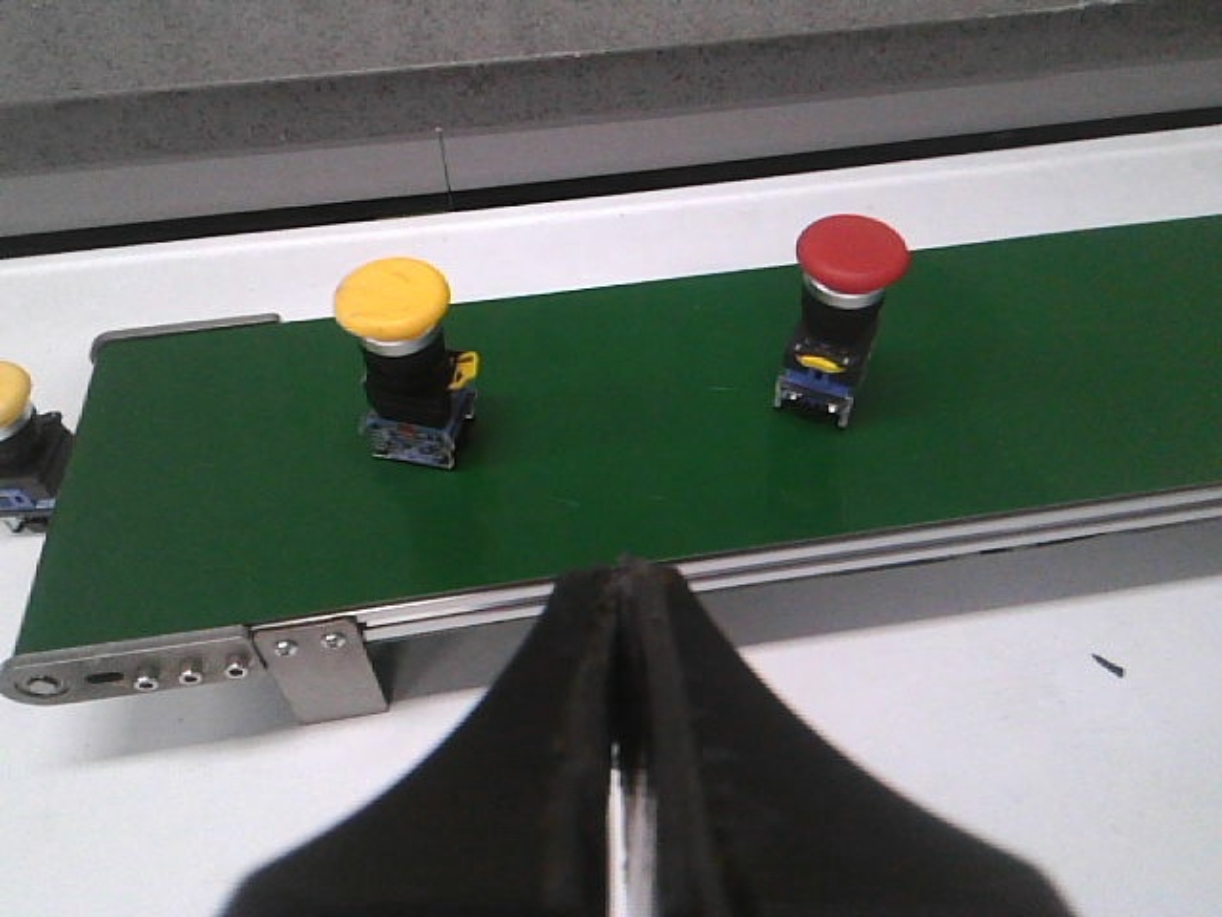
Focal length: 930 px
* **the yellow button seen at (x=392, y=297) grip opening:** 1.5 inches.
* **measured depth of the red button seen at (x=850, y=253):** 12.5 inches.
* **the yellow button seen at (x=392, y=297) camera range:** 12.0 inches.
